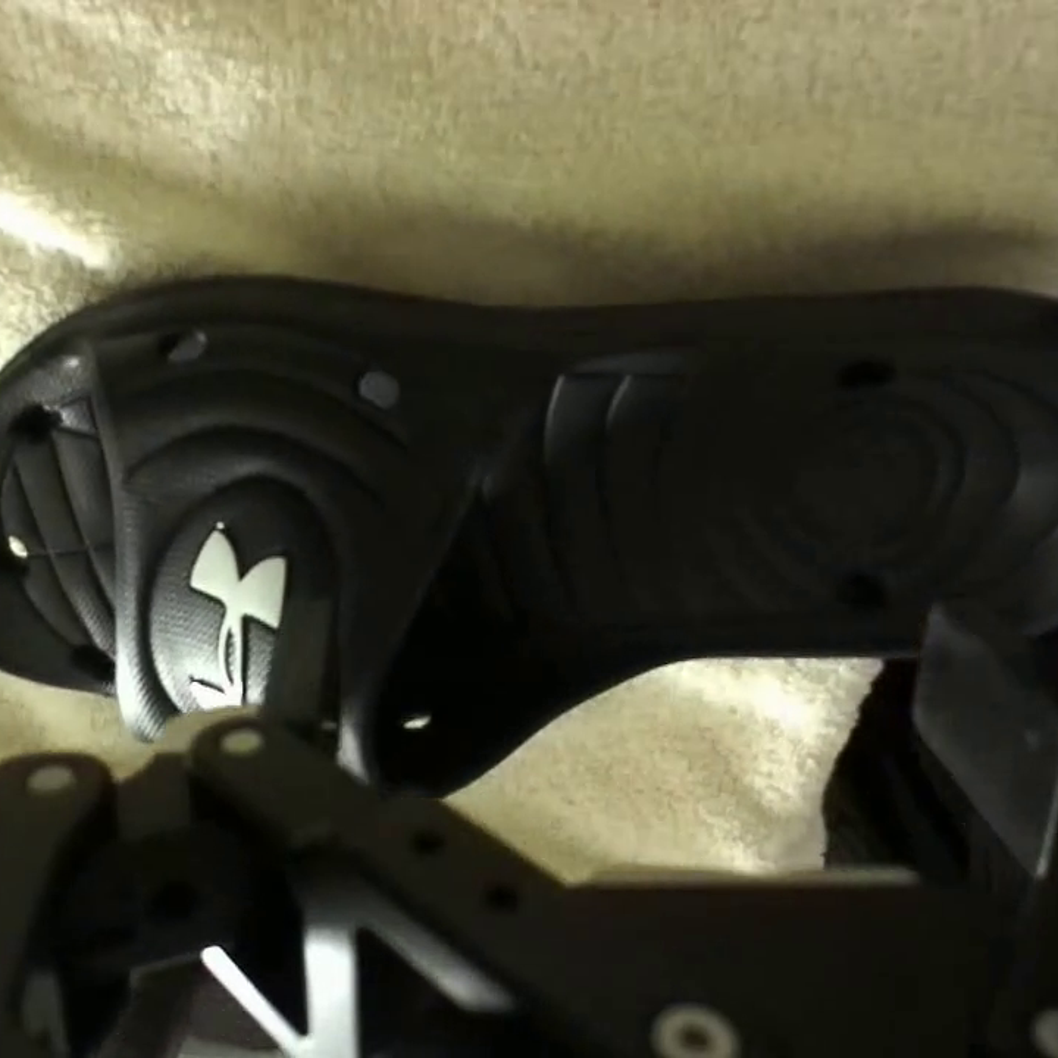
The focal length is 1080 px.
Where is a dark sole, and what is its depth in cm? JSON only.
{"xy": [584, 494], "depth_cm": 25.2}
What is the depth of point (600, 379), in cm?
23.4
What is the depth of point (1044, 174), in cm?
22.2
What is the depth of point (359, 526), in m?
0.22
